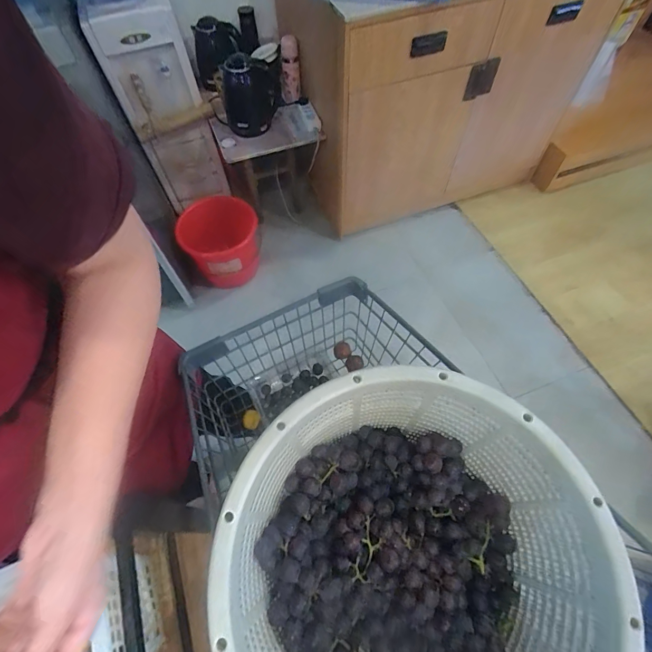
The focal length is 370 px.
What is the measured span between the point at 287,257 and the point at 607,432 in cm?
134.0

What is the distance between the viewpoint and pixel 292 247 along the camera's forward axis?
162.8 centimetres

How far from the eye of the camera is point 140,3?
1.074 meters

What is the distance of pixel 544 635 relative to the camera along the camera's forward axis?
0.412 m

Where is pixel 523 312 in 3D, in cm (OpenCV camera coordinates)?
(73.1, -5.0, 135.7)

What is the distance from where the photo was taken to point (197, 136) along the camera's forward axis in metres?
1.389

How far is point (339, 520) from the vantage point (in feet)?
1.555

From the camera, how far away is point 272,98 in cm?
127.0

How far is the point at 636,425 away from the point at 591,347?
0.959ft

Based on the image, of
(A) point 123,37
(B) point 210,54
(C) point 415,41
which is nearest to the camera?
(C) point 415,41

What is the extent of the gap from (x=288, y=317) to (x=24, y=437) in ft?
1.400

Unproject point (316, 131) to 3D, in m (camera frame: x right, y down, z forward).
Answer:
(-0.032, -0.678, 1.276)

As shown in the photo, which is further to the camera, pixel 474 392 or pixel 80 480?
pixel 474 392

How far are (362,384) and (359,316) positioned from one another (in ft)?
1.244

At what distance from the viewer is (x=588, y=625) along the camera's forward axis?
1.215 ft

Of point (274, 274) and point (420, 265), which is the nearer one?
point (420, 265)

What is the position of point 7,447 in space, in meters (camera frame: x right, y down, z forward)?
(-0.274, 0.104, 0.315)

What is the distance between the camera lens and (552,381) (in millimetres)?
1258

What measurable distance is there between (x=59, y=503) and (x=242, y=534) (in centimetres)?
17.3

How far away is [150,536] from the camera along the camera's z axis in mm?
489

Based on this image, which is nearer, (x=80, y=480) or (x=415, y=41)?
(x=80, y=480)

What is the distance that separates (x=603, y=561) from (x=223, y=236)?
4.327ft

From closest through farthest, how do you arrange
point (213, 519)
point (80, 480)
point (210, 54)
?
point (80, 480) → point (213, 519) → point (210, 54)
